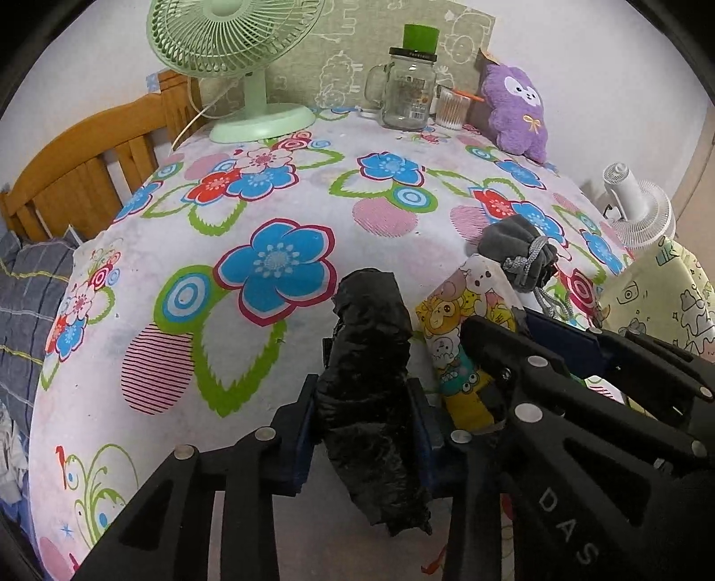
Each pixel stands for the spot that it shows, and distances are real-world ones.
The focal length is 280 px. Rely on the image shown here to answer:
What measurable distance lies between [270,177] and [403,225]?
0.480 feet

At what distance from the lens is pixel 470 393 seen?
0.360 feet

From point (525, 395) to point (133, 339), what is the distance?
20.5cm

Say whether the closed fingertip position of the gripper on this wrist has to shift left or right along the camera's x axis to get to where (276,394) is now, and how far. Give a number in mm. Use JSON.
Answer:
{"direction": "left", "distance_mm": 41}

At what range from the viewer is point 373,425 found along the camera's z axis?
0.285ft

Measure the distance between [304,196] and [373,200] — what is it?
0.061m

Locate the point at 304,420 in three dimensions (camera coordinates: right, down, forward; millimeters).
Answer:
(-18, 35, 82)

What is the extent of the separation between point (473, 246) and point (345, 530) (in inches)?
8.25

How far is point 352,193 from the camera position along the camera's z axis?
230mm

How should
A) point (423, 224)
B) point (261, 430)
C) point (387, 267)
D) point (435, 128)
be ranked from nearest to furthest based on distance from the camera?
1. point (261, 430)
2. point (387, 267)
3. point (423, 224)
4. point (435, 128)

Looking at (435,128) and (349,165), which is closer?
(349,165)

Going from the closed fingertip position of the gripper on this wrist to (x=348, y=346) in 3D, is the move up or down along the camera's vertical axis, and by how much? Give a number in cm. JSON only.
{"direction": "up", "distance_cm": 2.4}

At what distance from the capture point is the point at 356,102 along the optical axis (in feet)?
1.380

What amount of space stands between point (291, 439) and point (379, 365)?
0.123 ft

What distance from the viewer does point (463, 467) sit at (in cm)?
6.1

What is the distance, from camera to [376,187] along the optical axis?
0.241 m

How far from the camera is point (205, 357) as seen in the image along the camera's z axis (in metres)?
0.134

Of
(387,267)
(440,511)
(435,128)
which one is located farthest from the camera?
(435,128)

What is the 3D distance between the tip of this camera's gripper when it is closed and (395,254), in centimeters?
9.8

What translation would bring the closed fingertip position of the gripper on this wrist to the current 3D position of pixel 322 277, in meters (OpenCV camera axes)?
(-0.024, -0.057, 0.041)

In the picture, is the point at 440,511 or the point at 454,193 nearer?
the point at 440,511

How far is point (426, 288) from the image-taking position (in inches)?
6.81

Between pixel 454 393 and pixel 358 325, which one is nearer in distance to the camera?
pixel 358 325

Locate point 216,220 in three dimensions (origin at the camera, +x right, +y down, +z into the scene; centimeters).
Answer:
(-12.2, -7.7, 20.0)

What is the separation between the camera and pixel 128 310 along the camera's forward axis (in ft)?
0.471

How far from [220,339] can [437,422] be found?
4.79 inches

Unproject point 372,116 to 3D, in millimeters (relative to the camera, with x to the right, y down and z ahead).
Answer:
(20, -348, 399)
